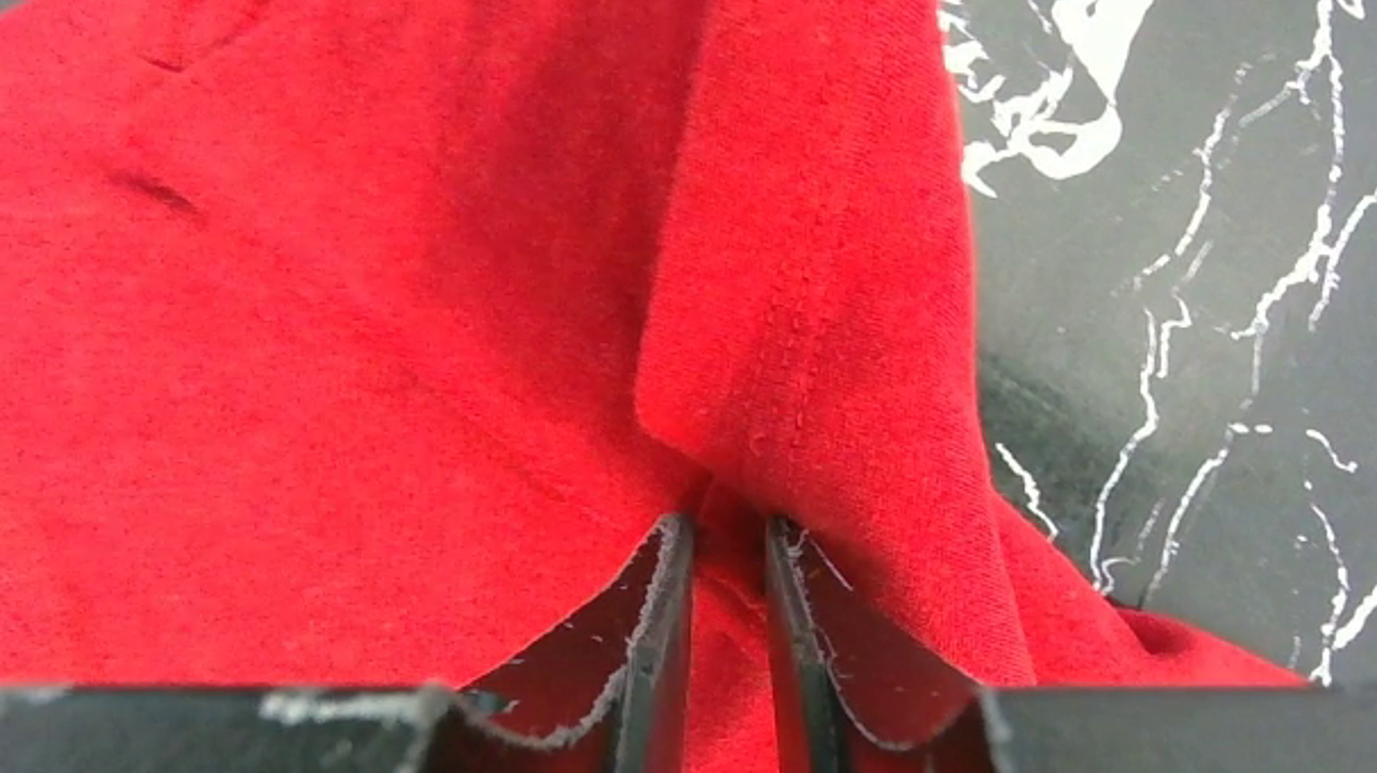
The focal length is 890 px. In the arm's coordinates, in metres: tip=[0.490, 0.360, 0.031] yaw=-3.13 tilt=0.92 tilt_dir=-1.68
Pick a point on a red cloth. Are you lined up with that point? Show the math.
Red cloth: pixel (446, 264)
Where the gripper would land if lowered vertically: (725, 539)
Gap right in the picture ≈ -0.045 m
Gap up in the picture ≈ 0.046 m
Picture right, in the arm's axes = (cos(yaw), sin(yaw)) = (cos(-3.13), sin(-3.13)) = (-1.000, -0.012)
Picture up, in the arm's axes = (-sin(yaw), cos(yaw)) = (0.012, -1.000)
Move = gap right · picture right + gap up · picture up = -0.045 · (-1.000, -0.012) + 0.046 · (0.012, -1.000) = (0.046, -0.045) m
New position = tip + move = (0.490, 0.360) + (0.046, -0.045) = (0.536, 0.315) m
Length of the move = √(0.046² + (-0.045)²) = 0.064 m
Lined up (within 0.02 m)? 0.064 ≥ 0.02, so no
